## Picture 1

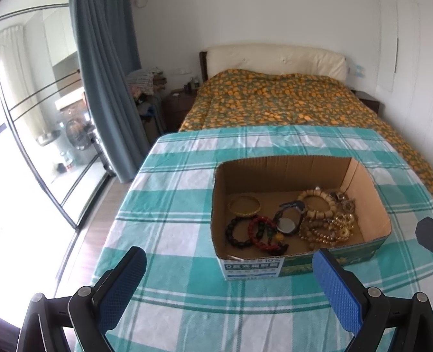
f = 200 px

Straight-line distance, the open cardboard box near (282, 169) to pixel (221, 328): 0.31 m.
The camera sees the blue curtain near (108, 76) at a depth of 1.34 m.
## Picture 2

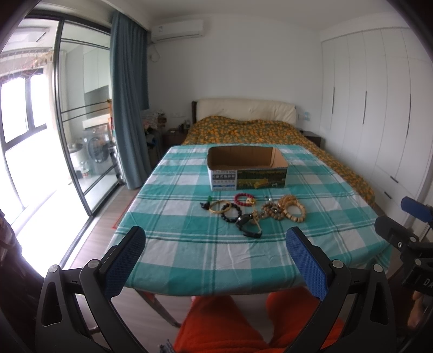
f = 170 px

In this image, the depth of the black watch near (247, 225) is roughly 0.43 m.
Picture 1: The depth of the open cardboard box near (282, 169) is 0.38 m.
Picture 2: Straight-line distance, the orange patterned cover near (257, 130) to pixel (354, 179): 1.50 m.
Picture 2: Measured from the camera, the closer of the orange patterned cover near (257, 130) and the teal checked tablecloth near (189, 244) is the teal checked tablecloth.
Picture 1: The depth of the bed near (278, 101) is 1.64 m.
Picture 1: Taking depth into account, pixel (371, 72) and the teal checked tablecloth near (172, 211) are 2.98 m apart.
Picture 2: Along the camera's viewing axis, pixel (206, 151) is 0.94 m out.
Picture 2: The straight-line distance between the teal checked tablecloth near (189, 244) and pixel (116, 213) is 1.62 m.
